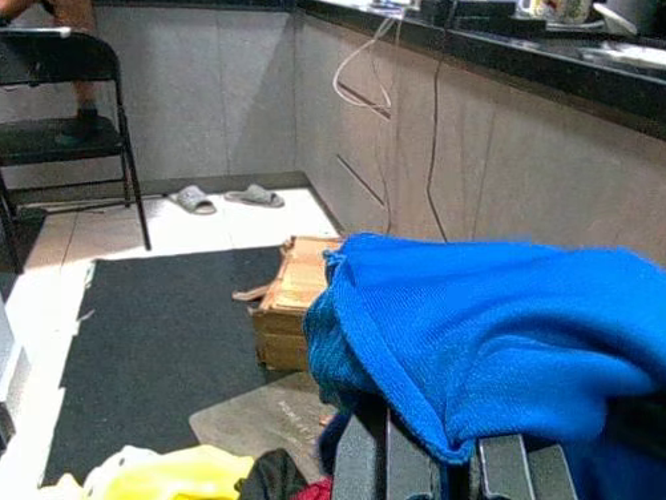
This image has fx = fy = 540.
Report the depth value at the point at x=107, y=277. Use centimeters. About 153.1 centimeters from the camera.
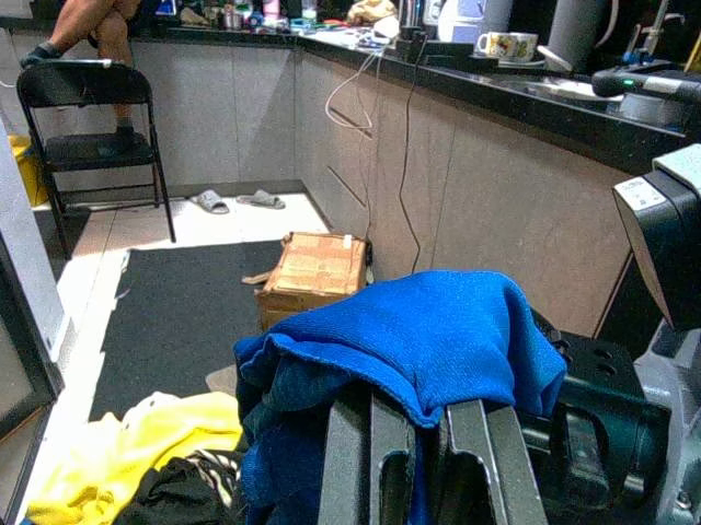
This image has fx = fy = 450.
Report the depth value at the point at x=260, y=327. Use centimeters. About 129.4 centimeters from the camera.
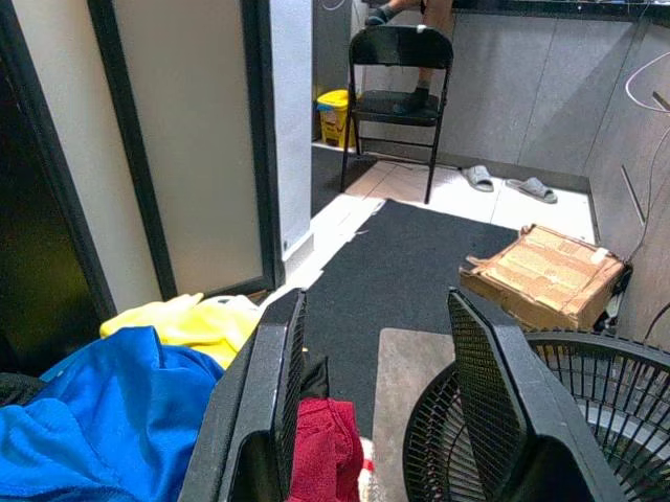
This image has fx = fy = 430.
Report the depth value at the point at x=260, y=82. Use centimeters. About 96.0 centimeters from the camera.
